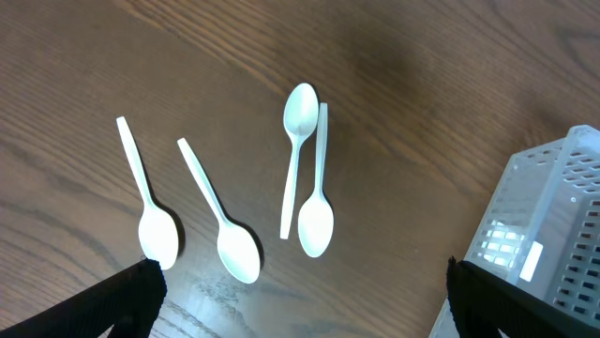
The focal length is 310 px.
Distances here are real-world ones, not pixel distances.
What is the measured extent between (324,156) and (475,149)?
181 mm

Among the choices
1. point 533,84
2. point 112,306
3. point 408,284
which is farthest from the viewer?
point 533,84

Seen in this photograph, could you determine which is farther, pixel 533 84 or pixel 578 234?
pixel 533 84

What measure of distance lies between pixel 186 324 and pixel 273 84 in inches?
10.71

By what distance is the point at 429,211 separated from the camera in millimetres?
345

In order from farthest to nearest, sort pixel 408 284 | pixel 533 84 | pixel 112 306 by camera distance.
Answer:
pixel 533 84 > pixel 408 284 > pixel 112 306

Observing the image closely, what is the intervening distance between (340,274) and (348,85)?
0.212m

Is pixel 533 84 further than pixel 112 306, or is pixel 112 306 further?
pixel 533 84

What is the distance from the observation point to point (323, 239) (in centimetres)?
31.8

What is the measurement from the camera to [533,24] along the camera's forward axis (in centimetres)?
38.3

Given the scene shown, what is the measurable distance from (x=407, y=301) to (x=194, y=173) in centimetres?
26.9

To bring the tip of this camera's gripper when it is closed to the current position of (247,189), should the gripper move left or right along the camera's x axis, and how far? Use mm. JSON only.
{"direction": "left", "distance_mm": 59}

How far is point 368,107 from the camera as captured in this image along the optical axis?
1.156 ft

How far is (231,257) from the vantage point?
31.2cm

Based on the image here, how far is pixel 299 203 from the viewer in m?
0.333

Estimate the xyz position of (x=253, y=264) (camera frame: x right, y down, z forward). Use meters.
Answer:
(-0.050, 0.096, 0.310)

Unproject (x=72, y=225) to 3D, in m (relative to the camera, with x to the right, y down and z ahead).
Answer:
(-0.237, 0.058, 0.311)

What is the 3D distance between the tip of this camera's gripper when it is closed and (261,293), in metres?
0.248

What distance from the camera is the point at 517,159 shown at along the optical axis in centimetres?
34.1

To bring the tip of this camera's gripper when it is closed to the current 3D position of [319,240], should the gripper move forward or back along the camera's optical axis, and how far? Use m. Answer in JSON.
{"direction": "forward", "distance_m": 0.223}

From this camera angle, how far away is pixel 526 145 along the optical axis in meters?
0.363

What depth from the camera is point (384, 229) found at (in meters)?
0.338

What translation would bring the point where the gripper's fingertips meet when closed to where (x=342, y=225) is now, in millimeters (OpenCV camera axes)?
(45, 28, 239)

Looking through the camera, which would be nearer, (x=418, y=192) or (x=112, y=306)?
(x=112, y=306)

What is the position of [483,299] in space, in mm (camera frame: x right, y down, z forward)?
(46, 33, 77)

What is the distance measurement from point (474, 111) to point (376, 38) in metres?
0.147

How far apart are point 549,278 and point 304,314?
28.2cm
